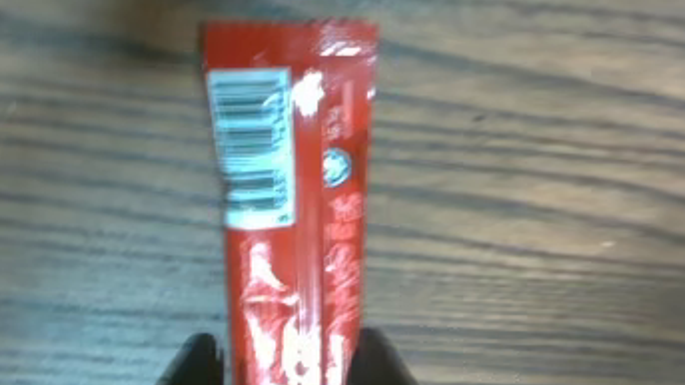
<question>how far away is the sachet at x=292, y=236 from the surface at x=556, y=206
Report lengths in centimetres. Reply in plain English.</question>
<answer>The distance of the surface at x=556, y=206 from the sachet at x=292, y=236 is about 6.6 centimetres.</answer>
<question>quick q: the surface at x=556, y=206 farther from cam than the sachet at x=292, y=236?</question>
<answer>yes</answer>
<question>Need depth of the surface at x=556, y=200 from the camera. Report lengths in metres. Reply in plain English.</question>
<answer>The surface at x=556, y=200 lies at roughly 0.158 metres from the camera.</answer>
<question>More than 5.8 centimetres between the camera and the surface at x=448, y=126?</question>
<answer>yes</answer>
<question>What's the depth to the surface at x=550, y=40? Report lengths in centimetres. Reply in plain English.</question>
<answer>The distance between the lens and the surface at x=550, y=40 is 14.3 centimetres.</answer>
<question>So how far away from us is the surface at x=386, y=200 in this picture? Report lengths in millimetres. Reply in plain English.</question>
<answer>Along the camera's viewing axis, the surface at x=386, y=200 is 148 millimetres out.</answer>
